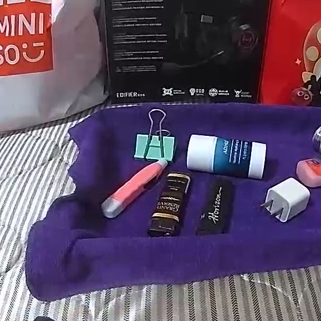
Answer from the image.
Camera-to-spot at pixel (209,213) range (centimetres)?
28.1

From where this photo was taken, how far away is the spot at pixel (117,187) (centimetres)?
33.0

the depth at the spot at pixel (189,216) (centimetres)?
29.4

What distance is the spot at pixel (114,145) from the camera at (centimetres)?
37.5

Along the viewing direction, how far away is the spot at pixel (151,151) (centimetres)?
36.1

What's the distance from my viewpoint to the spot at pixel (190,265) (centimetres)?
23.6

